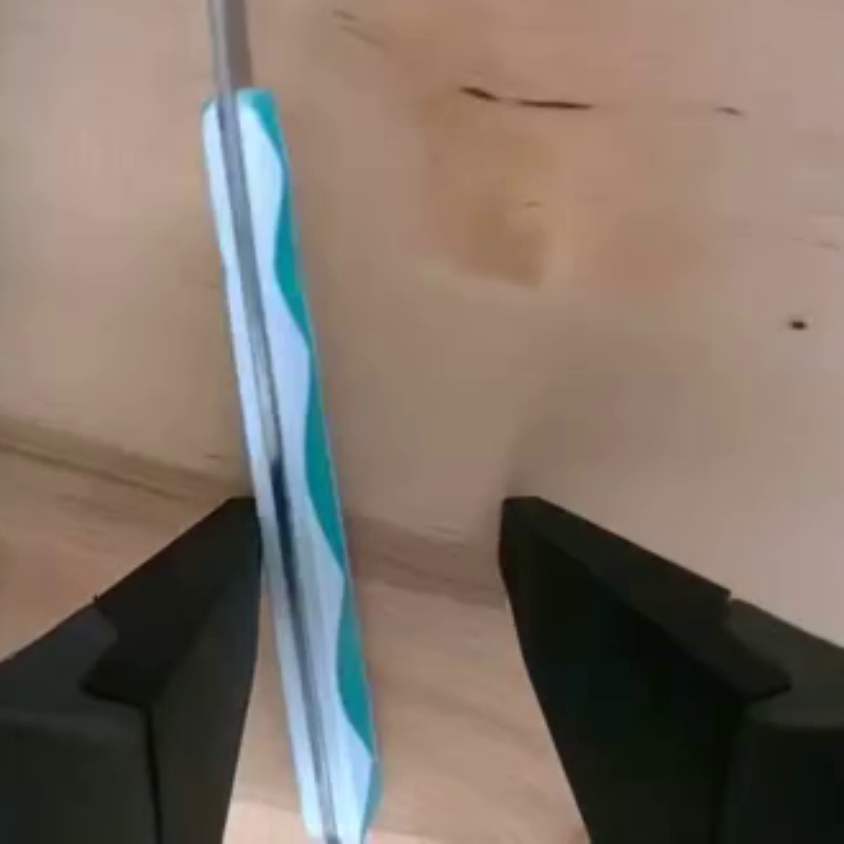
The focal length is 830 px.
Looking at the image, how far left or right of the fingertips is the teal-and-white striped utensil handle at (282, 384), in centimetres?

left 1.3

